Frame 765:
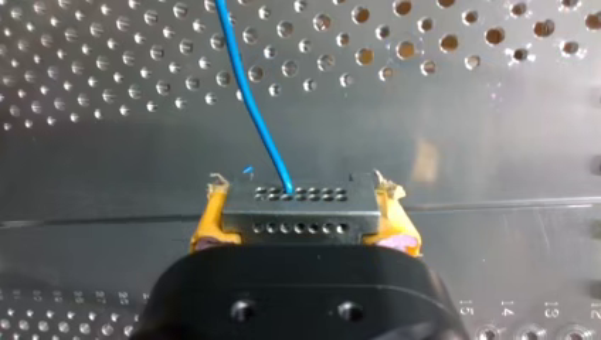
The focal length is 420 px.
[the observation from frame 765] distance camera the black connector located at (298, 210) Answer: Depth: 11.5 centimeters.
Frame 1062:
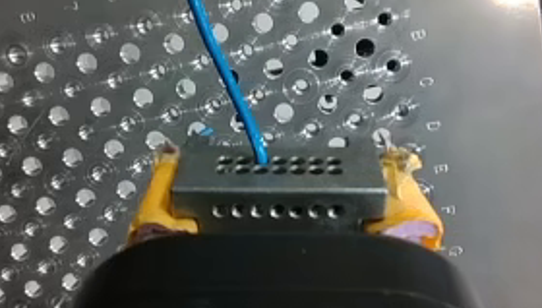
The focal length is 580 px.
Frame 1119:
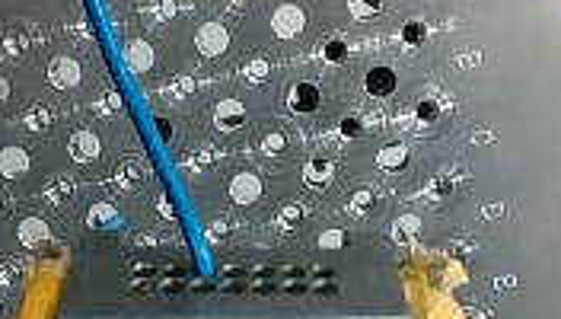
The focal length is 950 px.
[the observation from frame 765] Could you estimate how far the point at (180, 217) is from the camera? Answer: About 26.7 centimeters.
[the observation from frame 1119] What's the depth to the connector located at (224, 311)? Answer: Somewhere near 11.4 centimeters.
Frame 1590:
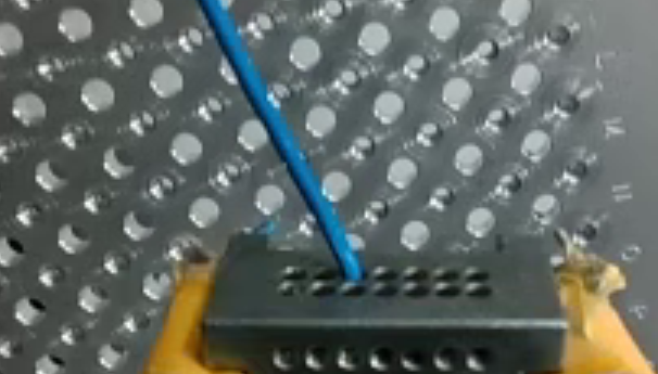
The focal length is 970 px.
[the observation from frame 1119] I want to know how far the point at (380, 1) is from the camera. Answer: The point at (380, 1) sits about 24.7 centimeters away.
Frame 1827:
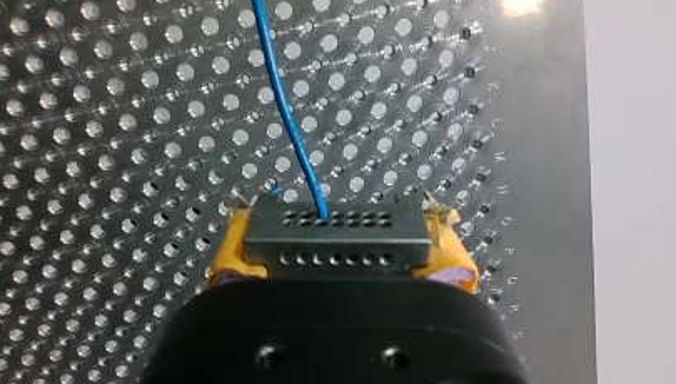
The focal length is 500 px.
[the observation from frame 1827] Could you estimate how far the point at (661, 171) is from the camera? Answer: 30.0 centimeters.
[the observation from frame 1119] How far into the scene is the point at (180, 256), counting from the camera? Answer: It's about 12.6 centimeters away.
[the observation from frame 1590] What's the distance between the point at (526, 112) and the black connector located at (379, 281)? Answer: ~16.6 centimeters
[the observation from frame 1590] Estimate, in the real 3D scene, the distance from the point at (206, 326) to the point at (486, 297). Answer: Best guess: 3.5 centimeters.
